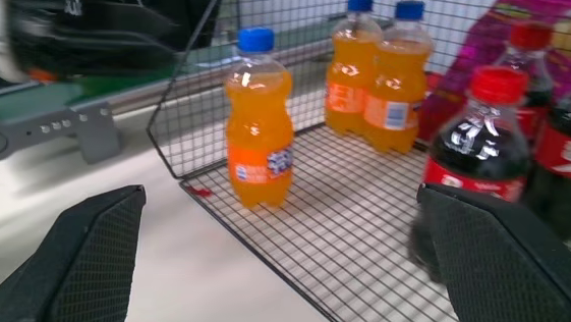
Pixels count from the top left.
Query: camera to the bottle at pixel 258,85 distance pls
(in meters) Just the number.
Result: 0.320
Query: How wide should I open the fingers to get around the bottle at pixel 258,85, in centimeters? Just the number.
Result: 5.1
